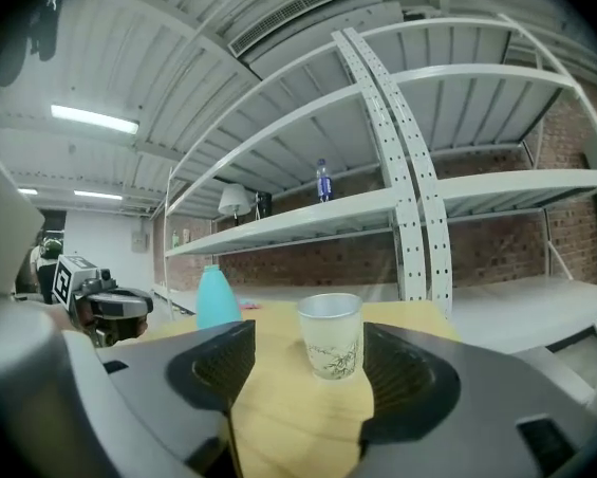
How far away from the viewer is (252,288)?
4.690 ft

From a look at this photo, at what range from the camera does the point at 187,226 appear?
8.048ft

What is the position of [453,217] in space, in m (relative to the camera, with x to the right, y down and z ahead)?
(0.844, -0.126, 0.650)

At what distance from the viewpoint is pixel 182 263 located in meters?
2.56

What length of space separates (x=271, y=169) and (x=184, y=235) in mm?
867

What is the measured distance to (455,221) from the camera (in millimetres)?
676

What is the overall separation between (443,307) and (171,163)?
3882 millimetres

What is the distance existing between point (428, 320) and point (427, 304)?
82mm

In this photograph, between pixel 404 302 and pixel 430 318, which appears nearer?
pixel 430 318

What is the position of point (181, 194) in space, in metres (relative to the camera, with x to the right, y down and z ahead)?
(-2.422, -0.934, 2.856)

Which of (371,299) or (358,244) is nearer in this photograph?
(371,299)

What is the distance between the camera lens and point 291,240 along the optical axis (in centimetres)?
120.7

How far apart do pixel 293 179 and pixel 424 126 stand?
2.799 feet

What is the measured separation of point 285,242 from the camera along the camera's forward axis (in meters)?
1.26

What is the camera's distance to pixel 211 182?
0.97 meters

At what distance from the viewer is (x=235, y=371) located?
68 millimetres

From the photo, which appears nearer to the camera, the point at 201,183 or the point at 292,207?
the point at 201,183

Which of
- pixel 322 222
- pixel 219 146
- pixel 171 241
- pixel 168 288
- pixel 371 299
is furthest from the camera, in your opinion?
pixel 171 241

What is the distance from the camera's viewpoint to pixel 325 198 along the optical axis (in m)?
0.58

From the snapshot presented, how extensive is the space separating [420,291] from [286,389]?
34.5cm

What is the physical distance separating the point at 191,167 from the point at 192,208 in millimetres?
408

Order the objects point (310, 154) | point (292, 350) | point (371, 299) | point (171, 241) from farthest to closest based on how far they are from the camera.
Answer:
point (171, 241) → point (310, 154) → point (371, 299) → point (292, 350)

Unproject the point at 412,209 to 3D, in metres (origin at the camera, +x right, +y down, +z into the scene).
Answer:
(0.267, -0.070, 0.322)
